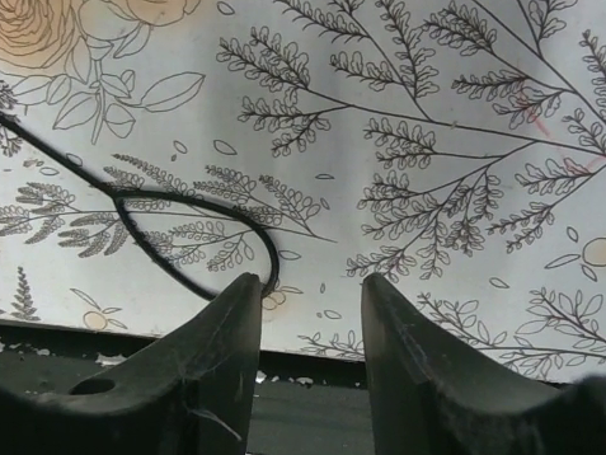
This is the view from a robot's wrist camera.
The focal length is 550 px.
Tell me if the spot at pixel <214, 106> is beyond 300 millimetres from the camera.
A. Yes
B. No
B.
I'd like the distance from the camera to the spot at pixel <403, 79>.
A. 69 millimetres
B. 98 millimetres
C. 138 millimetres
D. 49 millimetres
C.
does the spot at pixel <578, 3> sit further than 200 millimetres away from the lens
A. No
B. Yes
A.
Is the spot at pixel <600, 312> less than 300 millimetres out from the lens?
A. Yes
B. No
A.
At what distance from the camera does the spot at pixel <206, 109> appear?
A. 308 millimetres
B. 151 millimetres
B.
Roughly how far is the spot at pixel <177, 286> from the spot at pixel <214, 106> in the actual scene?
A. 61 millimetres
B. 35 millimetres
A.
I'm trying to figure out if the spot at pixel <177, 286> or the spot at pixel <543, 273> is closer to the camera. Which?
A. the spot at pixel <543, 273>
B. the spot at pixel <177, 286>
A.
